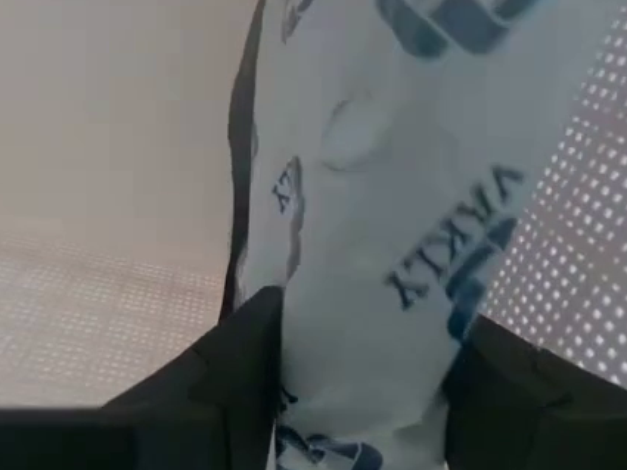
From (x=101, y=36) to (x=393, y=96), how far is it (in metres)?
0.173

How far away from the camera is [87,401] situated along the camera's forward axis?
295 mm

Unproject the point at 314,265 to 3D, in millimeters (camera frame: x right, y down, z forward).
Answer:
(0, 5, 75)

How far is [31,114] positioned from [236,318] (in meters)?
0.177

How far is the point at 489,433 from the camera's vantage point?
0.225 feet

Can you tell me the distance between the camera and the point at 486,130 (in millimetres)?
61

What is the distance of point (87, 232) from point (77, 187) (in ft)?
0.079

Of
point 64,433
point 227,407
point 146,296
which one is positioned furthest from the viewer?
point 146,296

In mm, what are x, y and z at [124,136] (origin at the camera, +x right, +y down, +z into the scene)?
(-84, -44, 214)

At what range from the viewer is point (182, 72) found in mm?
202

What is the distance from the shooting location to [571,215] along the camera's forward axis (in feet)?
0.830

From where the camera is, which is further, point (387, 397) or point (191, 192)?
point (191, 192)

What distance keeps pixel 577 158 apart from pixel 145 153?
20.6cm

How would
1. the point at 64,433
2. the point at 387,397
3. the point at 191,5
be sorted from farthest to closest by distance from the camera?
the point at 191,5
the point at 387,397
the point at 64,433

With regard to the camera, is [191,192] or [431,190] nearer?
[431,190]

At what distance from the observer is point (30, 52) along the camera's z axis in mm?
192

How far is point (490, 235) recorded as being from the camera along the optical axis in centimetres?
6.6

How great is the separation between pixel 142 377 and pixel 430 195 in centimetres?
26.6

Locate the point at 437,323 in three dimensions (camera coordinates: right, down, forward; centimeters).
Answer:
(1.8, 1.3, 7.2)

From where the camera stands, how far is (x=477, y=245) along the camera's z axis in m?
0.067

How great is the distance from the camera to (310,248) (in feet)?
0.247

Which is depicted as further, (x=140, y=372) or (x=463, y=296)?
(x=140, y=372)

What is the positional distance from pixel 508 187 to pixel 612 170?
0.218m
